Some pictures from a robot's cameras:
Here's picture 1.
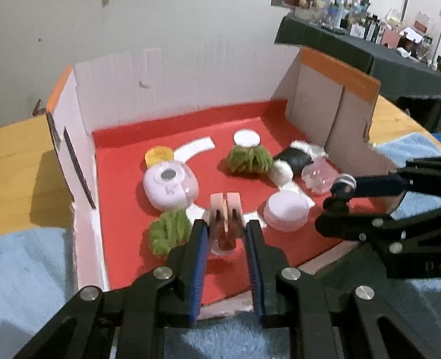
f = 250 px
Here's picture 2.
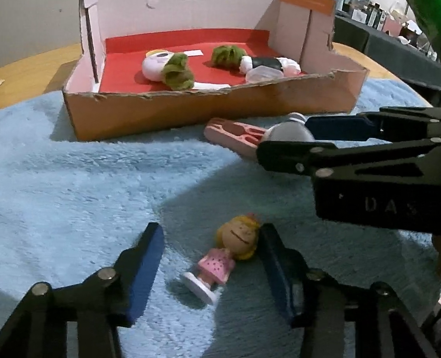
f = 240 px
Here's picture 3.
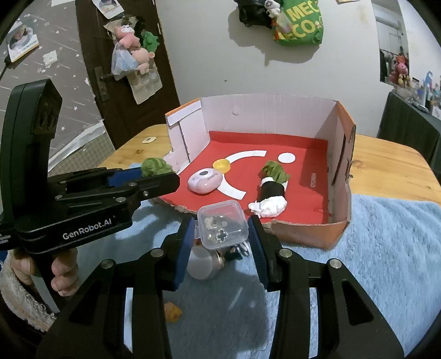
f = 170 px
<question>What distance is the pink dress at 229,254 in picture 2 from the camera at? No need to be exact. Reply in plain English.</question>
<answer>The distance between the lens and the pink dress at 229,254 in picture 2 is 11 centimeters.</answer>
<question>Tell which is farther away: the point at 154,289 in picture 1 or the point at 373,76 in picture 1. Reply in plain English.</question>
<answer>Measured from the camera, the farther of the point at 154,289 in picture 1 and the point at 373,76 in picture 1 is the point at 373,76 in picture 1.</answer>
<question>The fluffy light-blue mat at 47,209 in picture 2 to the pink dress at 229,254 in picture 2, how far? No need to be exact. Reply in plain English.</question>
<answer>The 3D distance between the fluffy light-blue mat at 47,209 in picture 2 and the pink dress at 229,254 in picture 2 comes to 12 centimeters.</answer>
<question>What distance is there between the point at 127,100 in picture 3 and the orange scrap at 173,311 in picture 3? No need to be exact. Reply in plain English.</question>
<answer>Taking depth into account, the point at 127,100 in picture 3 and the orange scrap at 173,311 in picture 3 are 134 centimeters apart.</answer>
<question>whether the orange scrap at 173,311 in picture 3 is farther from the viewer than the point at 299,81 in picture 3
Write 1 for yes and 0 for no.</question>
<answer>0</answer>
